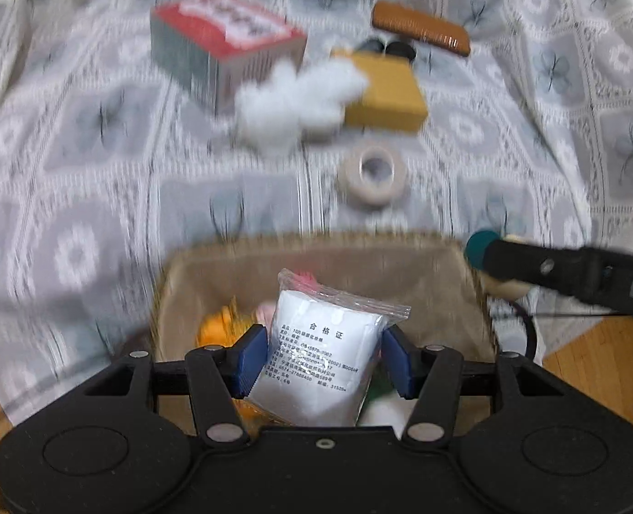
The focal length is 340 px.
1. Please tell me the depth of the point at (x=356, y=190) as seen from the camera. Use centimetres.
23.0
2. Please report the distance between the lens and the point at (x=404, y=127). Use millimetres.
286
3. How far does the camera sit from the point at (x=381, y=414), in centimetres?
20.1
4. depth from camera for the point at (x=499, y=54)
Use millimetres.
384
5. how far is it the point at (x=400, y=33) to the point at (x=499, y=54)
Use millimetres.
155
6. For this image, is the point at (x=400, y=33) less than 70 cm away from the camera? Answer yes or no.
Yes
